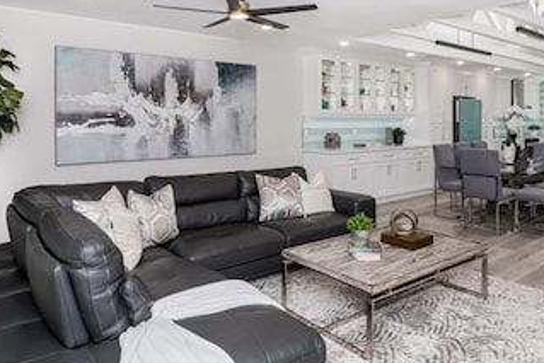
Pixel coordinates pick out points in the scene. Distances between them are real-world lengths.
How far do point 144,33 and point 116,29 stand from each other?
0.96 feet

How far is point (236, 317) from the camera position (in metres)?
2.15

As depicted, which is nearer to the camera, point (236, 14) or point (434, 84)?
point (236, 14)

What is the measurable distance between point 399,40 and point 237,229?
3893 mm

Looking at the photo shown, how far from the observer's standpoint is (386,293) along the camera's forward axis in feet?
9.95

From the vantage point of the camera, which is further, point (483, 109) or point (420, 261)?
point (483, 109)

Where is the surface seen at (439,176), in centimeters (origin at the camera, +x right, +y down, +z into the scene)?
(250, -11, 650)

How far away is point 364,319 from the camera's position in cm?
319

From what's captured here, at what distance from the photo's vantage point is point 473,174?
17.8 feet

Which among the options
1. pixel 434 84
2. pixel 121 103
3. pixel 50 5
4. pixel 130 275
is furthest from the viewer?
pixel 434 84

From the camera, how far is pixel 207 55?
207 inches

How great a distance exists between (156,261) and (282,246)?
115 cm

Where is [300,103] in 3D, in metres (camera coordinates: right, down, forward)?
(0.44, -1.18, 6.34)

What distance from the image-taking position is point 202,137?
210 inches

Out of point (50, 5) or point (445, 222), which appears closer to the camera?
point (50, 5)

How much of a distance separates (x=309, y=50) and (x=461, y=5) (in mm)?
2682

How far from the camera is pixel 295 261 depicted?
10.5ft

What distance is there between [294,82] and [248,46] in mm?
944

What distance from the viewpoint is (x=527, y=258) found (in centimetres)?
438

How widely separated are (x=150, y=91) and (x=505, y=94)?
9.01 m

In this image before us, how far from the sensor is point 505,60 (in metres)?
7.56

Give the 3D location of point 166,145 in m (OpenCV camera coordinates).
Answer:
(-1.19, -0.44, 5.08)

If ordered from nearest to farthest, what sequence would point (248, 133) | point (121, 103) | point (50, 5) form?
point (50, 5)
point (121, 103)
point (248, 133)
